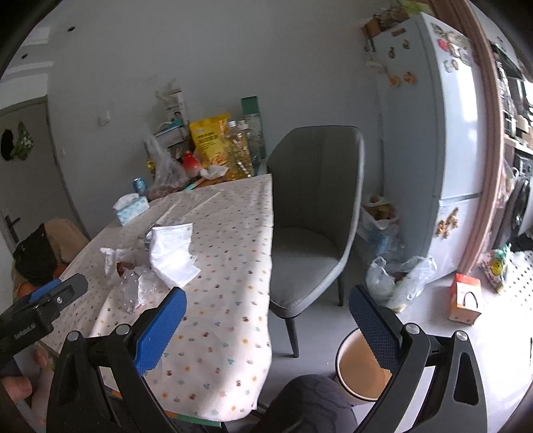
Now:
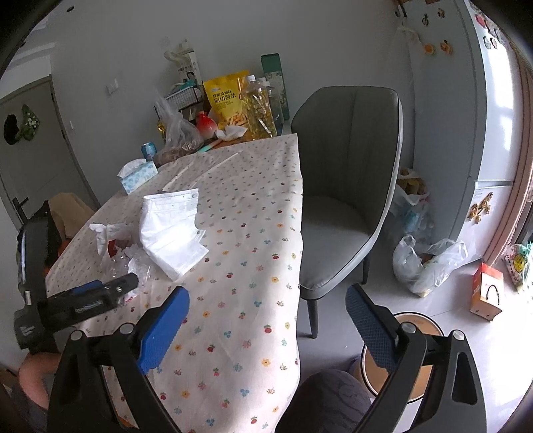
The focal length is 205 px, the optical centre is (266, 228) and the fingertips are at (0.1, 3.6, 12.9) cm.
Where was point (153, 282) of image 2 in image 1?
[158, 294]
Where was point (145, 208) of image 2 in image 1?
[154, 236]
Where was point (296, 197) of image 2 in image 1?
[267, 229]
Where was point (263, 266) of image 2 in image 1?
[241, 279]
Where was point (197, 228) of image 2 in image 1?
[190, 254]
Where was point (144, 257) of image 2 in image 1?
[151, 274]
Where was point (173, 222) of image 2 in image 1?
[173, 249]
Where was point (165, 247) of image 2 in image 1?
[168, 266]
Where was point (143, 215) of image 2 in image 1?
[152, 242]
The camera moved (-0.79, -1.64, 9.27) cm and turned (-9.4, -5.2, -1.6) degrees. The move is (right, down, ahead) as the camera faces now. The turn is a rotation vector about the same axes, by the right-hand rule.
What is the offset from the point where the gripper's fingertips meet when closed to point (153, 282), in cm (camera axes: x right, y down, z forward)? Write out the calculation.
Same point in image 1: (158, 294)
Lens distortion: too large to triangulate
Depth by eye ≈ 24.2 cm
Right of the camera ≈ -15.3 cm
Down from the camera ≈ 7.4 cm
Offset = (right, down, depth) − fingertips = (-15.3, 7.4, 24.2) − (0.1, 3.6, 12.9) = (-15.4, 3.8, 11.3) cm
Between the fingers? no
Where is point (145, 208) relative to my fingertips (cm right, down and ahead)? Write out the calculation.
Same point in image 1: (154, 236)
Lens distortion: large, but it has little effect on this depth
Without the rotation = (154, 236) rotated by (9.4, 5.2, 1.6) degrees = (177, 200)
Shift in x = 177 − 145 = 32 px
Pixels from centre = 177 − 266 = -89 px
Depth = (focal length × move right − pixels from centre × move ahead) ÷ shift = (205 × (-0.79) − (-89) × 9.27) ÷ 32 = (-161.95 − (-825.03)) ÷ 32 = 663.08 ÷ 32 = 20.7 cm
Right of the camera ≈ -14.1 cm
Down from the camera ≈ -2.3 cm
Offset = (right, down, depth) − fingertips = (-14.1, -2.3, 20.7) − (0.1, 3.6, 12.9) = (-14.2, -5.9, 7.8) cm
Between the fingers? no
